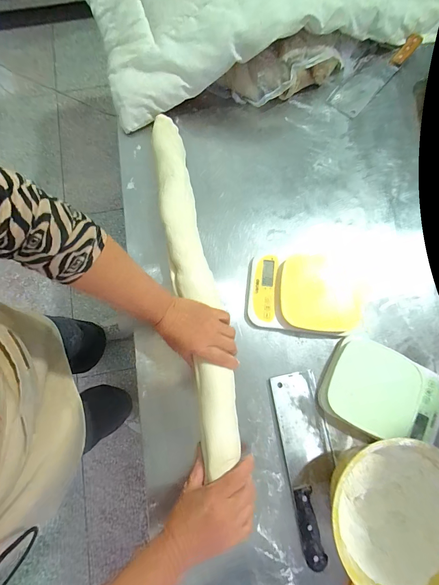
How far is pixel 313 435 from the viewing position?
18.95 inches

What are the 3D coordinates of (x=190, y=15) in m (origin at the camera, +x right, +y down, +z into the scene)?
(-0.055, -0.536, 0.551)

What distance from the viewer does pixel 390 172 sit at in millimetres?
611

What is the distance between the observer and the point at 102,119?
153.4 centimetres

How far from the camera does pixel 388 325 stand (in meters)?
0.539

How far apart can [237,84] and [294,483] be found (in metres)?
0.785

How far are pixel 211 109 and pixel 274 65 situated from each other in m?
0.154

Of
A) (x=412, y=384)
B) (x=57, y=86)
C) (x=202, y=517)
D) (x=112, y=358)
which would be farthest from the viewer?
(x=57, y=86)

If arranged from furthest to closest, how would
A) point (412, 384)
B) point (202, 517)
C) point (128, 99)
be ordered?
point (128, 99), point (412, 384), point (202, 517)

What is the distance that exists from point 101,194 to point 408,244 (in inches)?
52.50

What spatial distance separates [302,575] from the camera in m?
0.441

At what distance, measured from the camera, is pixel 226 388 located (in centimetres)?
46.2

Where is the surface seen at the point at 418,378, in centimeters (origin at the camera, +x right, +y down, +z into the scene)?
(34.7, 14.9, 49.5)

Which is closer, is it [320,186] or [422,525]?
[422,525]

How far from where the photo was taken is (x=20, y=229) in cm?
27.9

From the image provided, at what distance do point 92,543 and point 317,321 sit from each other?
126.1 cm

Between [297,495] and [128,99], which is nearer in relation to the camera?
[297,495]

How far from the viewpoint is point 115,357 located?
4.081 ft

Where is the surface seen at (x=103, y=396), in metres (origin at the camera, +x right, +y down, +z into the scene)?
(-0.434, 0.388, 1.067)

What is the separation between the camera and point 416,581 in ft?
1.265

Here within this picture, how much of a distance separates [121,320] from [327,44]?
111.4cm

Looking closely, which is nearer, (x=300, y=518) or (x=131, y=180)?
(x=300, y=518)

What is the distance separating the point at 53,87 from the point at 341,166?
1699mm
